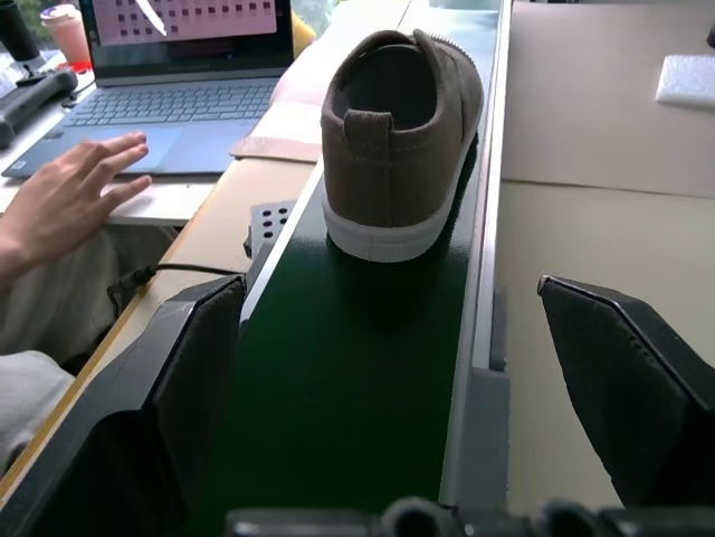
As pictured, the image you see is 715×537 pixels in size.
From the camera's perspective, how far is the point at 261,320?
166 mm

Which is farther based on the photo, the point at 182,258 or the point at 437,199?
the point at 182,258

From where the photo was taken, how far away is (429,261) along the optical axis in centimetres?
17.5

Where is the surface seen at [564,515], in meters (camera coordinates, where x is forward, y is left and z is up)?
(0.050, -0.024, -0.028)

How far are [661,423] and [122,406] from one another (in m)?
0.078

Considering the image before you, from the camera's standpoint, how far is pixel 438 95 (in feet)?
0.488

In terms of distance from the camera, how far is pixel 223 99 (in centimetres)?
53.2

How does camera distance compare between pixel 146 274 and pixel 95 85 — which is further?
pixel 95 85

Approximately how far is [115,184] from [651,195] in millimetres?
469

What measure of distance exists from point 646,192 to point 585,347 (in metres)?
0.245

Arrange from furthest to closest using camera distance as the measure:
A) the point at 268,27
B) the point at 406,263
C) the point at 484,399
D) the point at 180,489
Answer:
the point at 268,27 → the point at 406,263 → the point at 484,399 → the point at 180,489

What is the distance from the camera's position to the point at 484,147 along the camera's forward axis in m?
0.216

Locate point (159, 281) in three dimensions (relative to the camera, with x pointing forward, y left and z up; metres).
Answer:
(0.262, 0.118, -0.007)

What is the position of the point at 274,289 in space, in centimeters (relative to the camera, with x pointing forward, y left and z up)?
(17.6, 3.3, -0.8)

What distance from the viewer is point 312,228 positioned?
0.645ft

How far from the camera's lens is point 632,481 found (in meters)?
0.071

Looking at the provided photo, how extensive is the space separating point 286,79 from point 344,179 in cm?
28.8

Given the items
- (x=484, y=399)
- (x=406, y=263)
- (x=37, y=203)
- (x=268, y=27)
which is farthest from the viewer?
(x=268, y=27)

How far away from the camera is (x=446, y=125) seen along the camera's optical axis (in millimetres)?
149

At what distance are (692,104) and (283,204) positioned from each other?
0.329 metres

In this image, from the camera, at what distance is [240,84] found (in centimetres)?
54.8

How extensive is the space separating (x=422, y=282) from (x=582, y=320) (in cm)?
8.4

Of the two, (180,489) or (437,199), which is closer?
(180,489)
